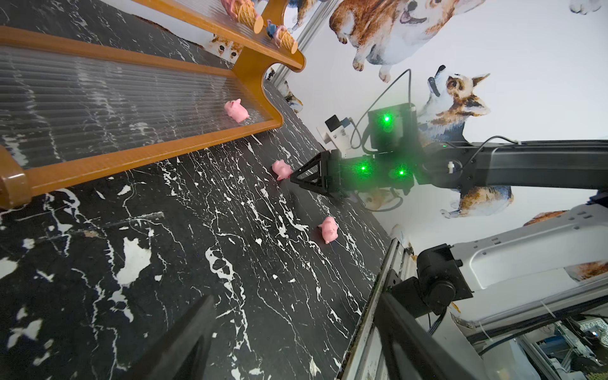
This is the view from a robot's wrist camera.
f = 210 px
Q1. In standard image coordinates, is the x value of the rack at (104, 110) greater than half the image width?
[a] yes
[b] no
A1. b

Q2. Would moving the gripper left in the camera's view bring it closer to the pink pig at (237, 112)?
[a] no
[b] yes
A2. b

